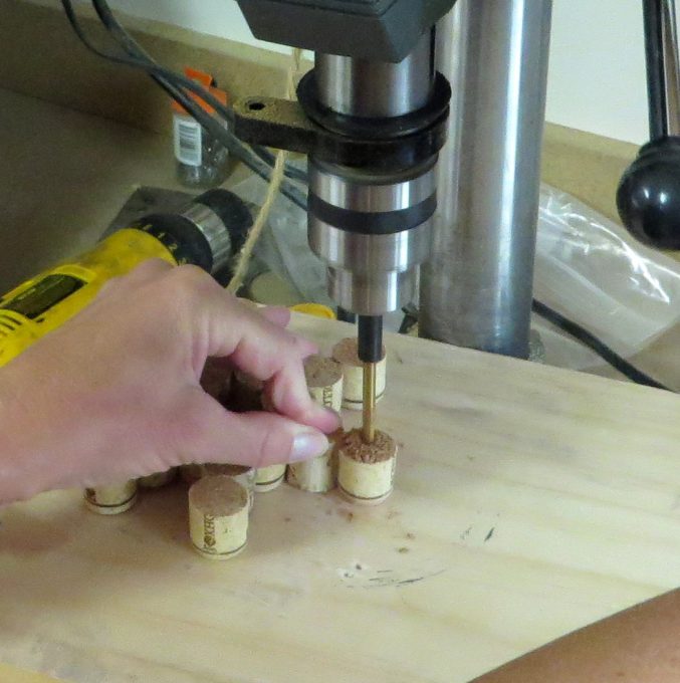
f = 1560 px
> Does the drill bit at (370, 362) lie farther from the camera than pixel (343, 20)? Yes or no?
yes
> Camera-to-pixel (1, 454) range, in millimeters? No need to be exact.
roughly 395mm
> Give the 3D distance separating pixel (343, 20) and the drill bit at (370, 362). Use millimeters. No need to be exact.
roughly 107mm
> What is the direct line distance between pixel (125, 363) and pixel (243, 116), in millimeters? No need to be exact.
roughly 73mm
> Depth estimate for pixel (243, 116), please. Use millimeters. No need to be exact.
roughly 368mm
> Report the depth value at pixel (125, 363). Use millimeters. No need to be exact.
roughly 397mm
